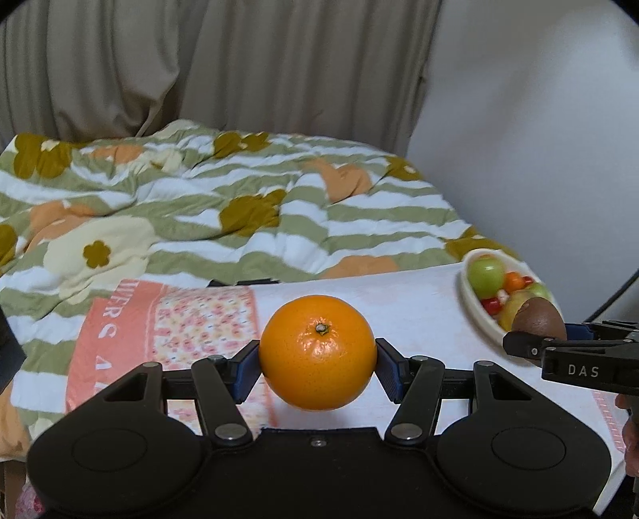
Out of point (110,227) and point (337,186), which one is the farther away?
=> Point (337,186).
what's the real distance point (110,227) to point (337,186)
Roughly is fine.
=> About 0.63 meters apart.
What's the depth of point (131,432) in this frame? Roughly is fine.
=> Depth: 0.05 meters.
